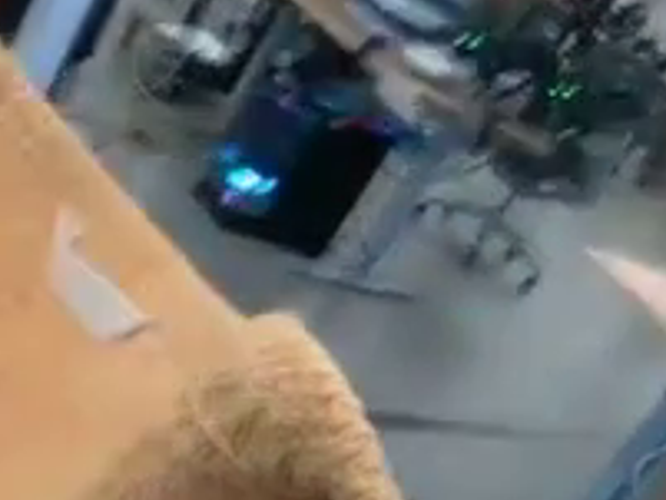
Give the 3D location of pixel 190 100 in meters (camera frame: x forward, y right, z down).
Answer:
(4.509, -0.592, -0.601)

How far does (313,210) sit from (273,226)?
14.5 cm

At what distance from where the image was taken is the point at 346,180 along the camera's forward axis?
3.684m

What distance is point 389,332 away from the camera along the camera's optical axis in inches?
142.44

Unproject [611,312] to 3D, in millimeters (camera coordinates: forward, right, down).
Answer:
(5189, 1307, 308)

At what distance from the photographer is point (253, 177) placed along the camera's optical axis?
361.8 centimetres

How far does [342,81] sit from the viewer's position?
364.6 centimetres

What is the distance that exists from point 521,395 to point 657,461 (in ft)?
3.660

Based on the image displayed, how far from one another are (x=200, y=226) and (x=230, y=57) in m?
1.268

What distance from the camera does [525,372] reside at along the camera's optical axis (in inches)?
157.82

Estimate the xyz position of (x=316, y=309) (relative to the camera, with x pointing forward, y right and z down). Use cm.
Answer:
(345.0, -5.7, 19.5)

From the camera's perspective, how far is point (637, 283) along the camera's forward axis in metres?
2.515

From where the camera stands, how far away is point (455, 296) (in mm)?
4308

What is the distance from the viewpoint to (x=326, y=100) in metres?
3.603

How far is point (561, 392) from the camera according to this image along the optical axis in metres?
4.059

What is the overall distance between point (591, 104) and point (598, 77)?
0.092 m
